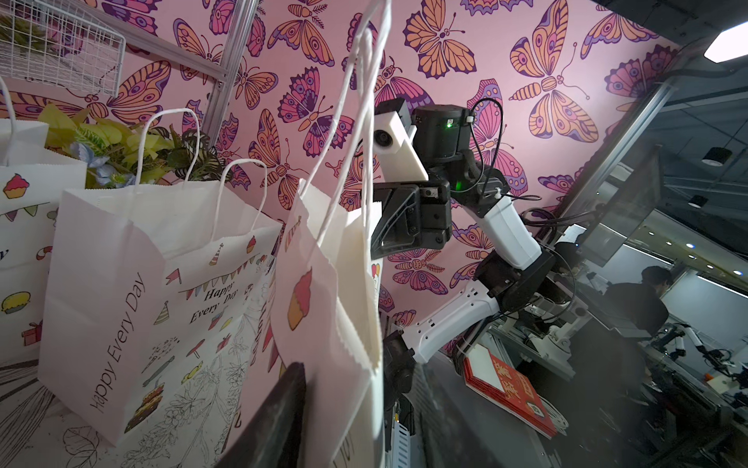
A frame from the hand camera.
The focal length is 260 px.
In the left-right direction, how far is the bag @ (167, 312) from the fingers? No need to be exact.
21 centimetres to the left.
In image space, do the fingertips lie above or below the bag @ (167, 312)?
Below.
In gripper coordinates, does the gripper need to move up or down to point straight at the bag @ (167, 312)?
Down.
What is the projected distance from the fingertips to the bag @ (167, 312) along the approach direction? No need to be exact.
16 centimetres.
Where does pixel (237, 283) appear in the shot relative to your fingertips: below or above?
Above.
